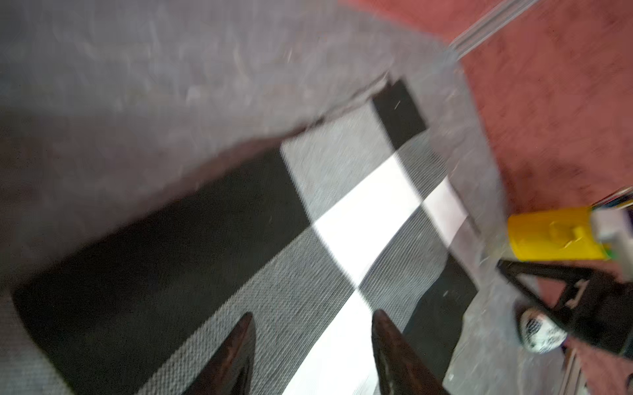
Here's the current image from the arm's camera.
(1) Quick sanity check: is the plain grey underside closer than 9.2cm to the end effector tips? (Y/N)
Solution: N.
